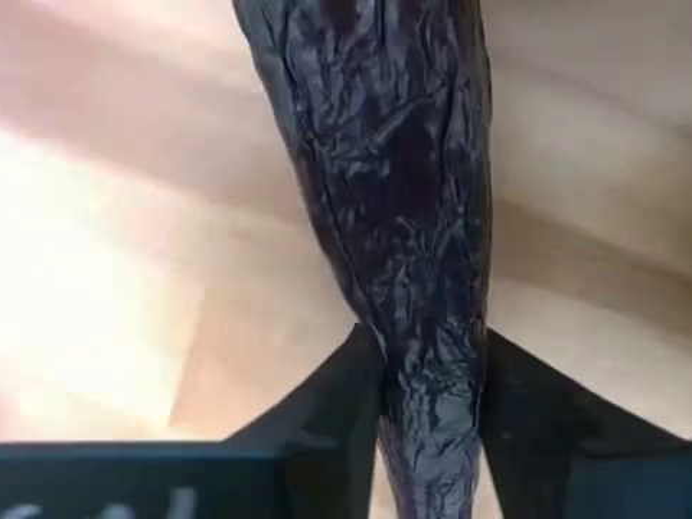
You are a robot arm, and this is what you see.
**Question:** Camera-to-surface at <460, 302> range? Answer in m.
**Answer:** Around 0.077 m.

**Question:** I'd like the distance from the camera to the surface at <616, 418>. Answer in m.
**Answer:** Around 0.060 m.

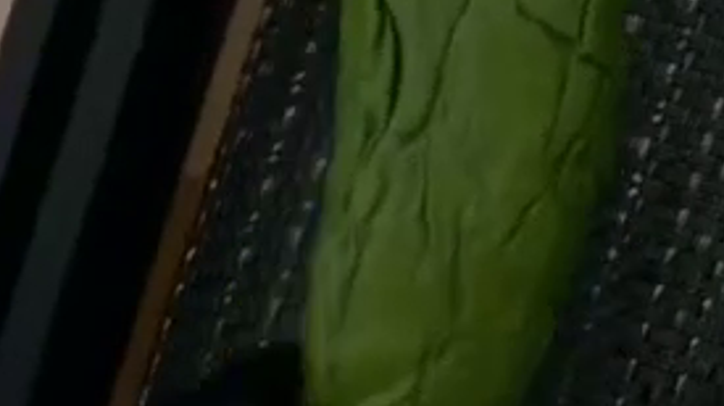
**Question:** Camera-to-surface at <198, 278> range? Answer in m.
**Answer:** Around 0.120 m.

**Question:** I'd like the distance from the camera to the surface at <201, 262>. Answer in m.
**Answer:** Around 0.120 m.

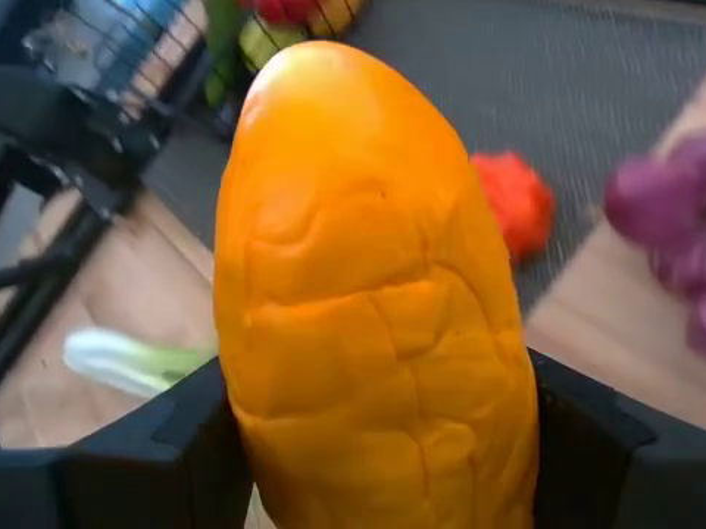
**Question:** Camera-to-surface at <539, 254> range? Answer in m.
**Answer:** Around 0.336 m.

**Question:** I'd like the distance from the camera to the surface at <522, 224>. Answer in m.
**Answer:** Around 0.302 m.

